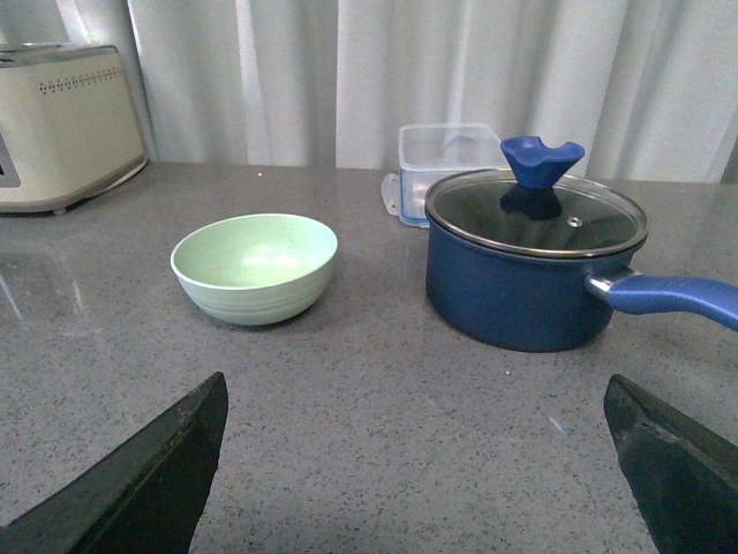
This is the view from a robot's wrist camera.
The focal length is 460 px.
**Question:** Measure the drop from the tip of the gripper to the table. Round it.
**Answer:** I'd estimate 16 centimeters.

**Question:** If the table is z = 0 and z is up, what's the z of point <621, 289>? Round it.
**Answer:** It's 7 centimeters up.

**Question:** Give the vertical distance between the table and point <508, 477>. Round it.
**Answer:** It's 0 centimeters up.

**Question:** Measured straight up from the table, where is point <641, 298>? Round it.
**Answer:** Its height is 7 centimeters.

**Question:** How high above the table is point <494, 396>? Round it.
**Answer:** Its height is 0 centimeters.

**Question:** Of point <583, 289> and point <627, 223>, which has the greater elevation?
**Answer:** Point <627, 223> is higher.

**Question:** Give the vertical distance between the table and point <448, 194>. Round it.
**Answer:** Its height is 9 centimeters.

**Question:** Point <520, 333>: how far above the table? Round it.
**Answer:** It's 2 centimeters up.

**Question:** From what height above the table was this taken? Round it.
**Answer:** The camera is at 23 centimeters.

